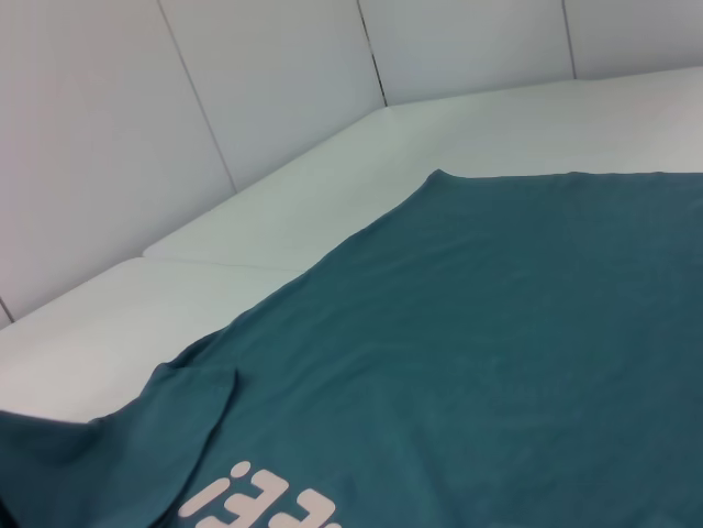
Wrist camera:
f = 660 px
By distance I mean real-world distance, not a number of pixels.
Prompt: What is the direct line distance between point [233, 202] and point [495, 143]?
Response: Roughly 407 mm in a straight line.

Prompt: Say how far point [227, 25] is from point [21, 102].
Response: That's roughly 334 mm.

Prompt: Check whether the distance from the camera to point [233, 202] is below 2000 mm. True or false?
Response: True

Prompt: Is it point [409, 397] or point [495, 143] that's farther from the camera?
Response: Farther: point [495, 143]

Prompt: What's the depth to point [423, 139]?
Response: Estimated at 1008 mm.

